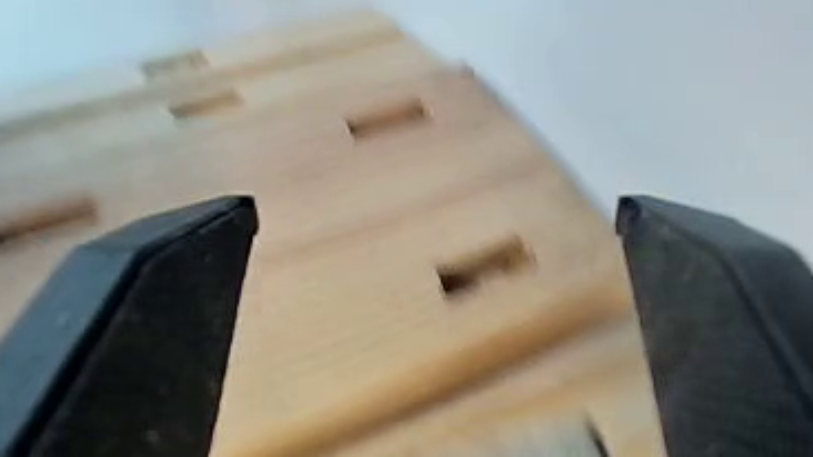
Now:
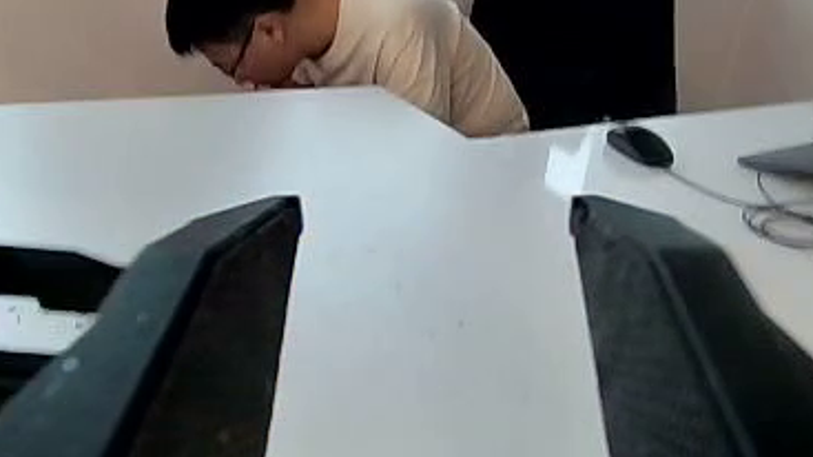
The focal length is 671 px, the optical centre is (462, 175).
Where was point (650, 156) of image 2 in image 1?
out of view
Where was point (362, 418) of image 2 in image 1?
out of view
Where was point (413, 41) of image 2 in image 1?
out of view
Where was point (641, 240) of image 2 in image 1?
on the gripper
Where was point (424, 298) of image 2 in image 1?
out of view
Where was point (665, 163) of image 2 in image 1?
out of view
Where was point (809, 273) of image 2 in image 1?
out of view
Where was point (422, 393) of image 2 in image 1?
out of view
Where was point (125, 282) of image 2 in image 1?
on the gripper
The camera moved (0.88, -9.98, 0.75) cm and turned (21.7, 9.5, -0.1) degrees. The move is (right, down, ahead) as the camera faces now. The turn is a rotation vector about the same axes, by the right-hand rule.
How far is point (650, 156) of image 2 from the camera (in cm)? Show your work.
Same point in image 1: out of view, so can't triangulate
Depth ≈ 83.9 cm
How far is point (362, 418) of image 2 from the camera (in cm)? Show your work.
Same point in image 1: out of view, so can't triangulate
Depth ≈ 39.2 cm
